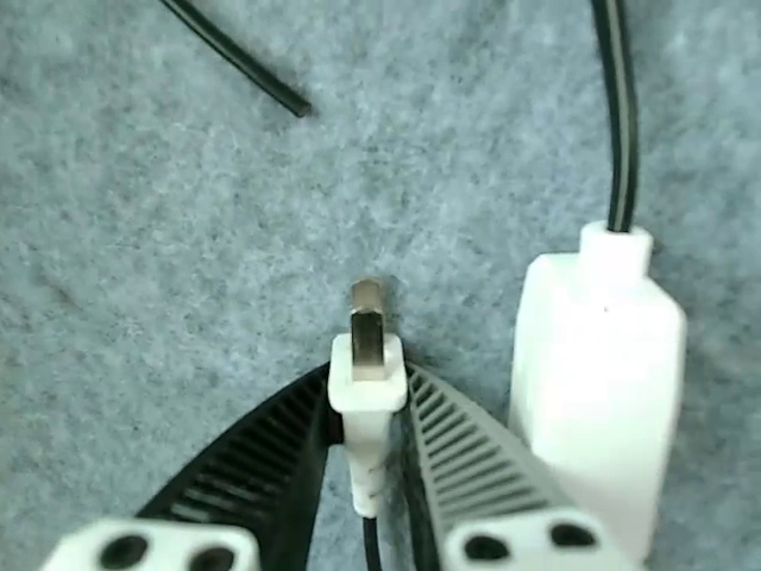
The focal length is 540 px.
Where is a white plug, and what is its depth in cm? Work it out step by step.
Position in the image: (369, 374)
Endpoints: (328, 399), (406, 399)
Apparent span = 406 − 328 = 78 px
Physical span ≈ 1.5 cm
Depth = focal length × physical span ÷ apparent span = 540 × 1.5 ÷ 78 = 10.4 cm
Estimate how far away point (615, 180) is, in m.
0.082
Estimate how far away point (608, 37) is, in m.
0.081
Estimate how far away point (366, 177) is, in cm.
10.2
